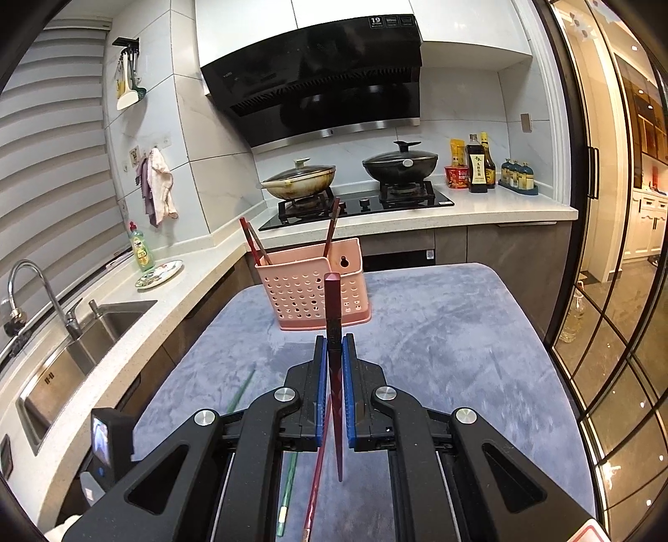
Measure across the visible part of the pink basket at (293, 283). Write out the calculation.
Actual size ≈ 15.8 cm
Edges: (306, 246), (320, 328)
Size in pixels = √((320 − 306)² + (328 − 246)²) = 83 px
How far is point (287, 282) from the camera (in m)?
0.451
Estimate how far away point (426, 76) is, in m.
0.965
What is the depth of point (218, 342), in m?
0.512
